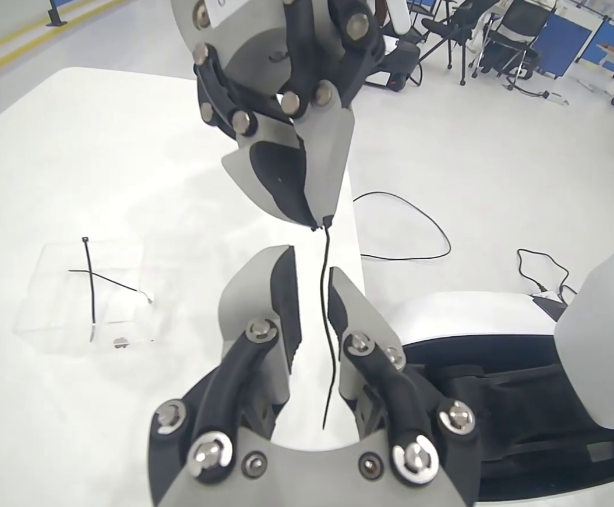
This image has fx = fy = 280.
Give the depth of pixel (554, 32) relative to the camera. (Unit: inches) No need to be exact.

124 in

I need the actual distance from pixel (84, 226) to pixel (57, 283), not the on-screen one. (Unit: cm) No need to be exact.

8 cm

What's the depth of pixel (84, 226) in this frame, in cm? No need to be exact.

32 cm

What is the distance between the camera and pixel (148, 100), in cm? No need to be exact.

52 cm

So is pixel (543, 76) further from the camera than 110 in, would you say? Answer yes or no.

Yes

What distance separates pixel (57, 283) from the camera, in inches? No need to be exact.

11 in

